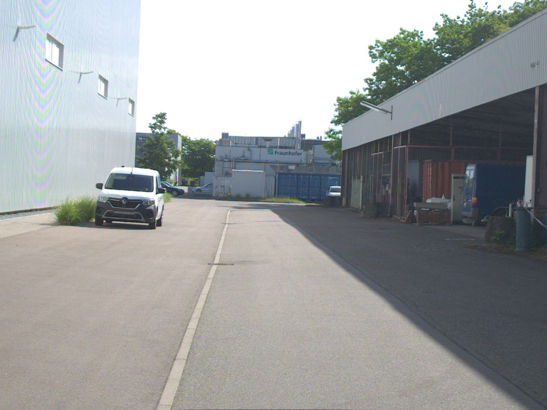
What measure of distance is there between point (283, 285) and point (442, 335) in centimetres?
604

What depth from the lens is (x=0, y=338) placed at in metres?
10.5

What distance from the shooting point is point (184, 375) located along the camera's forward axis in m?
9.34

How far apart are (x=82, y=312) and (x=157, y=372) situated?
3.63 m

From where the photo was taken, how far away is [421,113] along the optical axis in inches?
1923

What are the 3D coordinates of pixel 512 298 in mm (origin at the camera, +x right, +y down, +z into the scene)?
(3251, 1258, 15934)

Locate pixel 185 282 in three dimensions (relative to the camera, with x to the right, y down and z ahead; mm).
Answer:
(-1349, 1179, 17857)

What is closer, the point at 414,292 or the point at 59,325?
the point at 59,325

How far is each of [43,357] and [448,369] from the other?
11.0 feet

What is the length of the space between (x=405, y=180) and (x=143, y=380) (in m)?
46.1

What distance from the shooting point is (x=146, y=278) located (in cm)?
1794

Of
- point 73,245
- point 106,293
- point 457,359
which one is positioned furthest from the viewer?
point 73,245

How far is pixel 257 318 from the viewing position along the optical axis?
1317 cm

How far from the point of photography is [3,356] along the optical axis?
9.70 m

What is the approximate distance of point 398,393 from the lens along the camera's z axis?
8.58 meters

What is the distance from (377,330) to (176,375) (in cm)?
346

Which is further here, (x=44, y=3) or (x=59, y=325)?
(x=44, y=3)

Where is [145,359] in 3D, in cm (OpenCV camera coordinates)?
(-108, 130, 991)

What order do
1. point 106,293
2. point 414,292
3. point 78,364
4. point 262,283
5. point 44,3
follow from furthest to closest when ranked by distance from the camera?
point 44,3 > point 262,283 > point 414,292 > point 106,293 > point 78,364

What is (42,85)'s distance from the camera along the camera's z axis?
40.2 metres

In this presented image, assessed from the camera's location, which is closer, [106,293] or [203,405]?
[203,405]

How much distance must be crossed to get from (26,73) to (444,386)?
98.5 feet

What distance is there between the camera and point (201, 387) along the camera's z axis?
8770 millimetres
